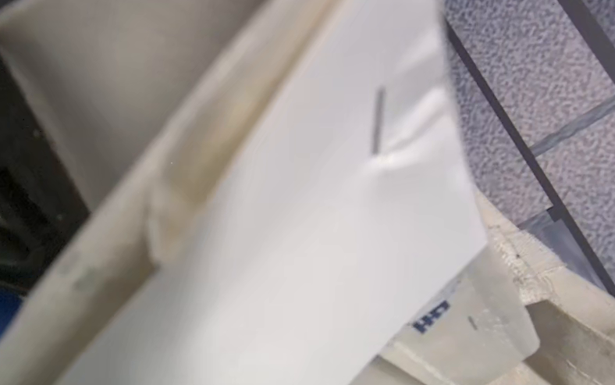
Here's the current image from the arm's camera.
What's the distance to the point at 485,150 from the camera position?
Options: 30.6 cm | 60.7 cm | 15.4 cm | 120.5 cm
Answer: 60.7 cm
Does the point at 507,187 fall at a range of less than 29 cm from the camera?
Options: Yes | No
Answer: No
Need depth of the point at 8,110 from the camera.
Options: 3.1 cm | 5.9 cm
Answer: 5.9 cm
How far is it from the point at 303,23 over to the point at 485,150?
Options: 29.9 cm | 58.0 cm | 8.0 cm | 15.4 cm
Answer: 58.0 cm
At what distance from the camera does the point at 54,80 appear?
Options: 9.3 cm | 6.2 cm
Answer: 6.2 cm
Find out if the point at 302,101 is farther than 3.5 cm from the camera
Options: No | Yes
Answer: Yes
